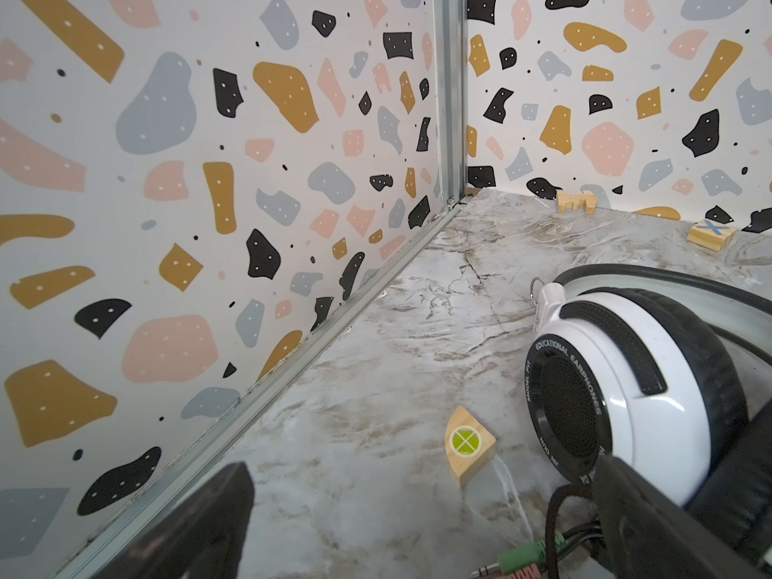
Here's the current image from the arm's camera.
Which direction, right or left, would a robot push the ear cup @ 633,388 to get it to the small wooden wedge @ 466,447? left
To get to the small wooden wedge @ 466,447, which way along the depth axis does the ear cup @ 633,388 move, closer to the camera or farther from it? farther
